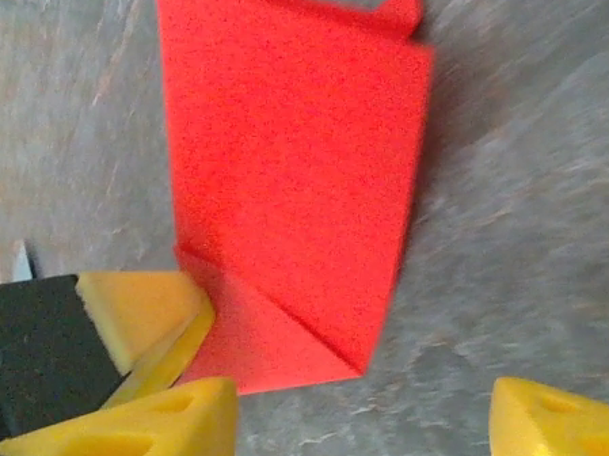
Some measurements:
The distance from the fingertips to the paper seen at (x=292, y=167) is 8.1 cm.
